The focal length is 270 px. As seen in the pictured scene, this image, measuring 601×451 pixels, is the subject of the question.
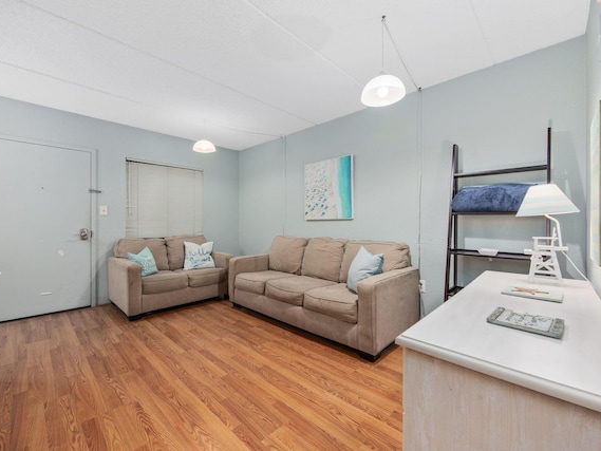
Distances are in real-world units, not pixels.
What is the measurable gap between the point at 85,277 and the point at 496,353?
416 cm

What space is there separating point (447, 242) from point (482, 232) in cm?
30

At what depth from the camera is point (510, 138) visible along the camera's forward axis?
2.30 metres

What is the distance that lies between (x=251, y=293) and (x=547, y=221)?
2.69 m

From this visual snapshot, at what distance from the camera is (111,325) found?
2.78 m

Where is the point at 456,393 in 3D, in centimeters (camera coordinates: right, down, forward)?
(44, 48, 79)

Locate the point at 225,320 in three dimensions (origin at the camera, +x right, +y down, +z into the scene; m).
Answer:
(-0.85, 1.07, 2.99)

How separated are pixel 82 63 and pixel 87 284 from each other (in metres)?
2.57

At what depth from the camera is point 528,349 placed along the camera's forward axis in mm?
797

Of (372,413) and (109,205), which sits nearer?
(372,413)

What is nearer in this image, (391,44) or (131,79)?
(391,44)

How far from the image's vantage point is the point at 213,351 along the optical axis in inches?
89.6

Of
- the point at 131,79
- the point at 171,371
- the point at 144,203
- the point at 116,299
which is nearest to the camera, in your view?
the point at 171,371

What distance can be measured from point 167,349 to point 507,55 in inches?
147

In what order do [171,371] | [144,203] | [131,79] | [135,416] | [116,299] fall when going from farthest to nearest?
1. [144,203]
2. [116,299]
3. [131,79]
4. [171,371]
5. [135,416]

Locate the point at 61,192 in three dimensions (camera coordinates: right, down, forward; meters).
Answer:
(-2.90, -0.40, 3.13)

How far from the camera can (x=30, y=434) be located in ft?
4.42

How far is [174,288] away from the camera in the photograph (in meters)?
3.23

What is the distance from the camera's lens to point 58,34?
1.85 m

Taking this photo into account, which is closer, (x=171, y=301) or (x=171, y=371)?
(x=171, y=371)

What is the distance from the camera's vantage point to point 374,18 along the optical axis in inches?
70.9

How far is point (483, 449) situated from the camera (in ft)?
2.44

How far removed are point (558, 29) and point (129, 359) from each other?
4.00 metres
